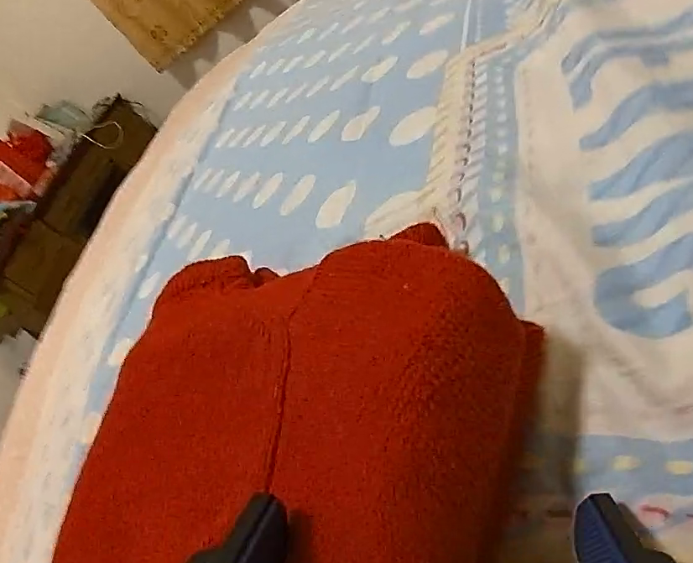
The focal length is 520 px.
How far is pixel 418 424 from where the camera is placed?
0.352ft

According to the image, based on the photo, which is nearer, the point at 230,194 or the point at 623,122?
the point at 623,122

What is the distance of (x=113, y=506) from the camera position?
0.164 m

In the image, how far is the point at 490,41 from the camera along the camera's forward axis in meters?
0.281

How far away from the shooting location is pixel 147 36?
2.013m

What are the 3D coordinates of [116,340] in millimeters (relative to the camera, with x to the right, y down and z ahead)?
(-217, 47, 449)

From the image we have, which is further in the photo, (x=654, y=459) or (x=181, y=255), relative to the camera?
(x=181, y=255)

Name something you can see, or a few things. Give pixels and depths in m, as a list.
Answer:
- cluttered dresser [46,209]: 1.863 m

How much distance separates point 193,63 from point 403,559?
8.071 ft

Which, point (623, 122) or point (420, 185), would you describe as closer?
point (623, 122)

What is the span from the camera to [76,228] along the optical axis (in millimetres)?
1957

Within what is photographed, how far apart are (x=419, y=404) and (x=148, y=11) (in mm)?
2356

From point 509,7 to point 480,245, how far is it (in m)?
0.216

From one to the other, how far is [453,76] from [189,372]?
0.705 ft

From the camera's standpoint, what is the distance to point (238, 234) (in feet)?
1.184

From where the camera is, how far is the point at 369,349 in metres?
0.126

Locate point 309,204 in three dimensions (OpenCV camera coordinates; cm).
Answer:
(-2.2, -4.5, 30.0)

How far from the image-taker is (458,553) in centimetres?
9.6
